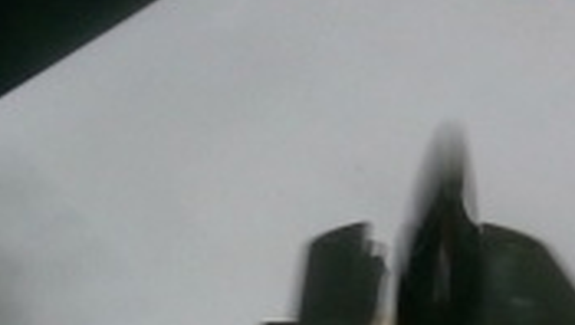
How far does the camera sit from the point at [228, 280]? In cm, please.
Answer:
~27.6 centimeters
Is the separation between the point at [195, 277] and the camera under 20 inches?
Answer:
Yep
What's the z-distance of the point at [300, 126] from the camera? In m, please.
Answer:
~0.327 meters
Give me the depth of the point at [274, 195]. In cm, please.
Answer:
~30.1 centimeters
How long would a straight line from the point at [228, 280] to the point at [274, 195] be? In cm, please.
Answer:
~4.4 centimeters
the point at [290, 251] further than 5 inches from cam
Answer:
Yep
